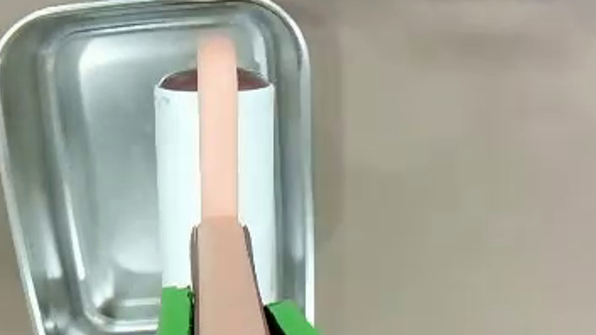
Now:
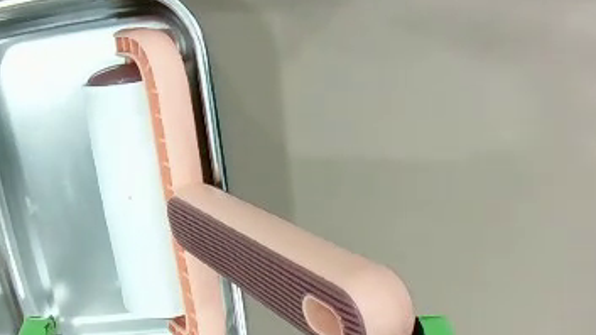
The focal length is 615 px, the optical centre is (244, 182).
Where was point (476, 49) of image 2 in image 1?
[511, 71]
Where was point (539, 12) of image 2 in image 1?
[564, 42]
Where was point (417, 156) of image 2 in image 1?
[454, 162]
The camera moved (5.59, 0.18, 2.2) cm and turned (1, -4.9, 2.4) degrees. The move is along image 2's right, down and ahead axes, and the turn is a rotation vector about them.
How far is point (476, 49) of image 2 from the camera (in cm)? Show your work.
Same point in image 1: (511, 71)
Lens distortion: too large to triangulate
Estimated depth ≈ 26.5 cm
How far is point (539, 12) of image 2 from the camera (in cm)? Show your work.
Same point in image 1: (564, 42)
Lens distortion: too large to triangulate
Estimated depth ≈ 26.0 cm
